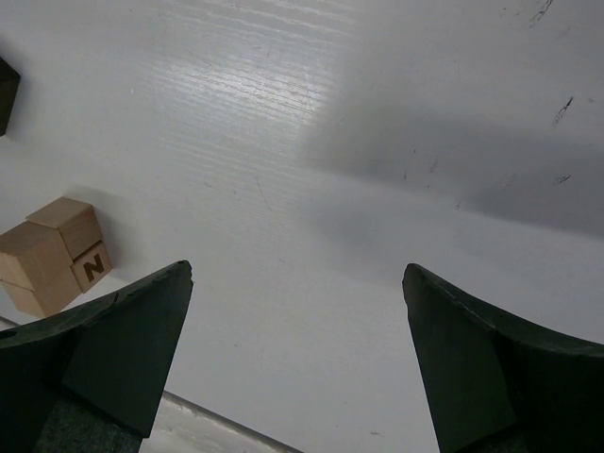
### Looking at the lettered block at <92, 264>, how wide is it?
2.8 centimeters

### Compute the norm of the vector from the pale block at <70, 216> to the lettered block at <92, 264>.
4.5 centimeters

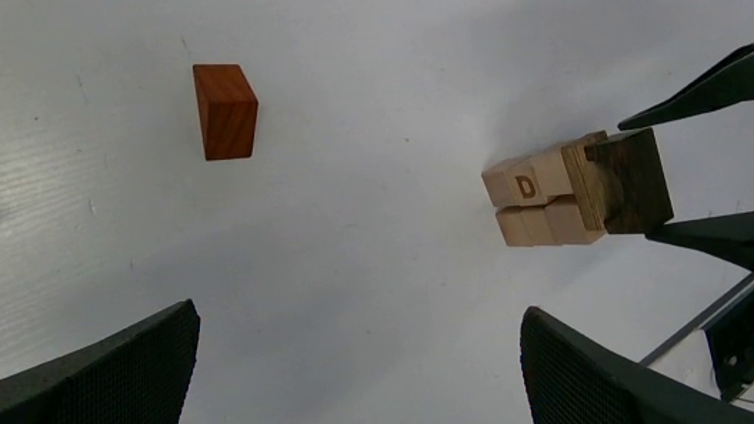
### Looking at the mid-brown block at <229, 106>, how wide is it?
3.3 centimeters

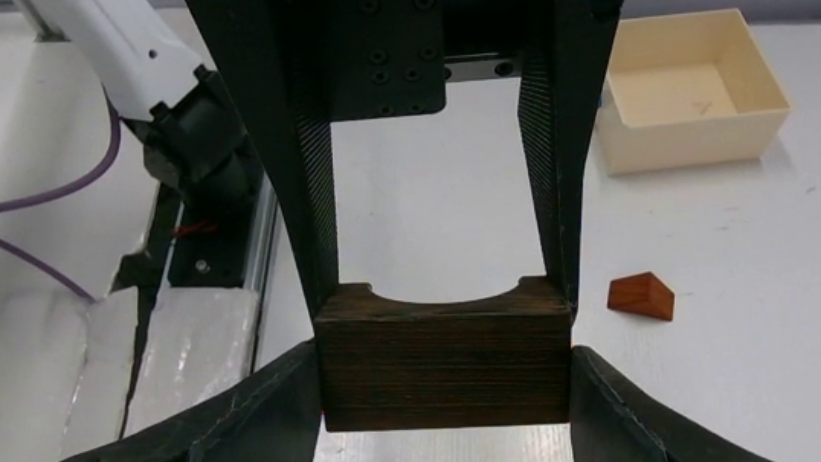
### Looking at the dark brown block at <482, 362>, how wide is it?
3.0 centimeters

